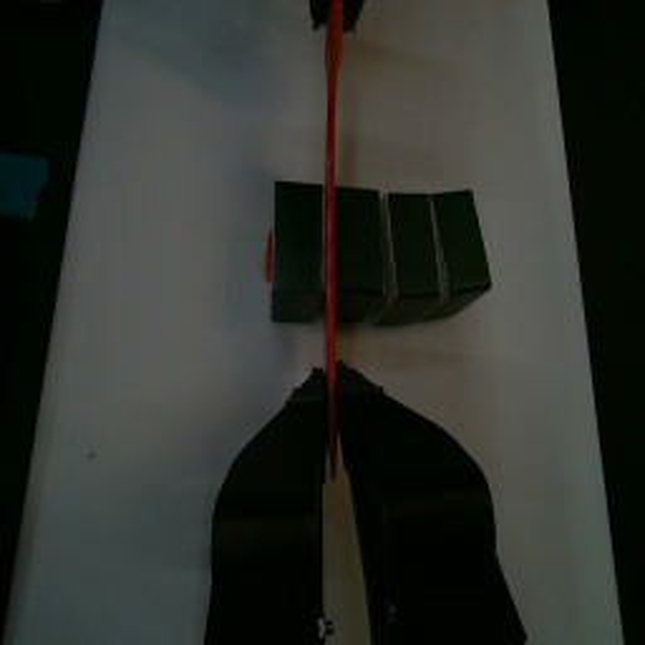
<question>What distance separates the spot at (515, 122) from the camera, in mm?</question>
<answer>220 mm</answer>
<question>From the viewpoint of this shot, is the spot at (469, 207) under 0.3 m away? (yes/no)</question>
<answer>yes</answer>
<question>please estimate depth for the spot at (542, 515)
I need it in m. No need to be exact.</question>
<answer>0.18 m</answer>
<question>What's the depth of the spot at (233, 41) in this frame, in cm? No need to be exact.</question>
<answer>20 cm</answer>
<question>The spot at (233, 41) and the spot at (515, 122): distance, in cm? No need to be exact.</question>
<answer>16 cm</answer>
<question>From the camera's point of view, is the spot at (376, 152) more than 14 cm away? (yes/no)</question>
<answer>yes</answer>
